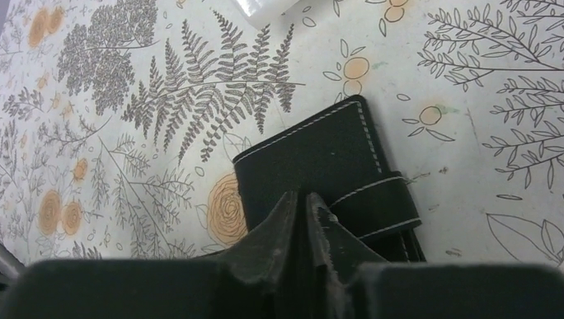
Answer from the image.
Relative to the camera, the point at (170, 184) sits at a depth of 0.230 metres.
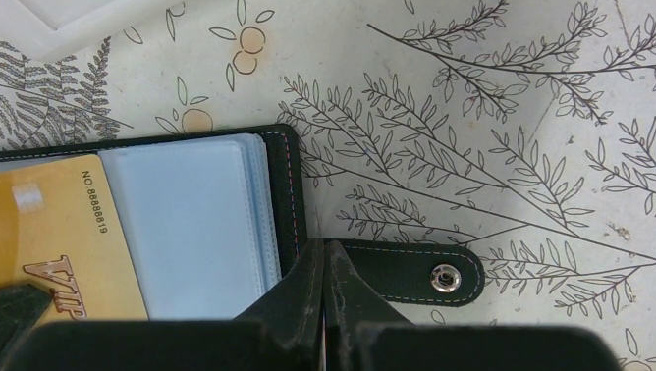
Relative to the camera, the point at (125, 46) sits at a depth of 0.160 metres.
